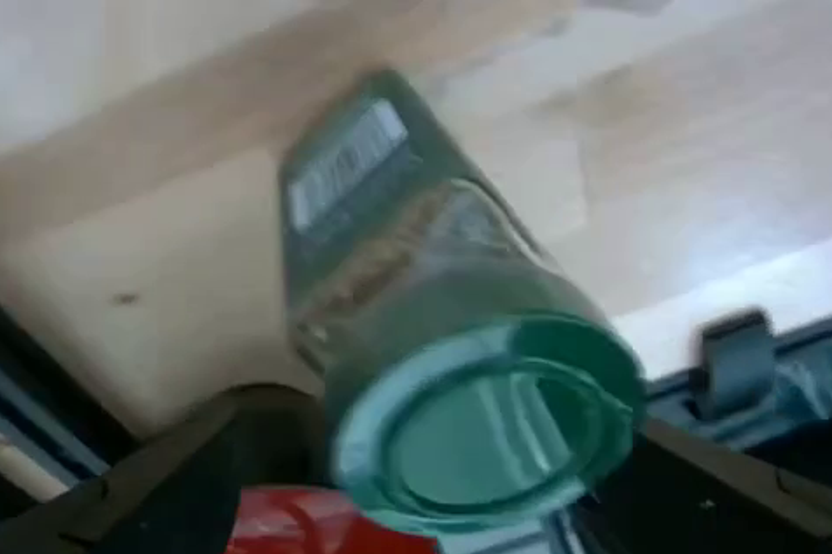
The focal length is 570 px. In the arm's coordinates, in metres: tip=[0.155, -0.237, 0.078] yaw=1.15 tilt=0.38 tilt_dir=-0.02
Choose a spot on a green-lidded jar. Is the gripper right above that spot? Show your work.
Green-lidded jar: pixel (450, 374)
Where the gripper would land: (349, 210)
Error right in the picture ≈ -0.003 m
Error up in the picture ≈ 0.036 m (as if seen from straight overhead; perspective puts the point's pixel below the landing spot)
Picture right, in the arm's axes = (cos(yaw), sin(yaw)) = (cos(1.15), sin(1.15)) = (0.408, 0.913)
Picture up, in the arm's axes = (-sin(yaw), cos(yaw)) = (-0.913, 0.408)
Move = error right × picture right + error up × picture up = -0.003 × (0.408, 0.913) + 0.036 × (-0.913, 0.408) = (-0.034, 0.012) m
Goal = tip + move = (0.155, -0.237) + (-0.034, 0.012) = (0.121, -0.225) m
Distance to move = √((-0.034)² + 0.012²) = 0.036 m
Lined up (within 0.02 m)? 0.036 ≥ 0.02, so no
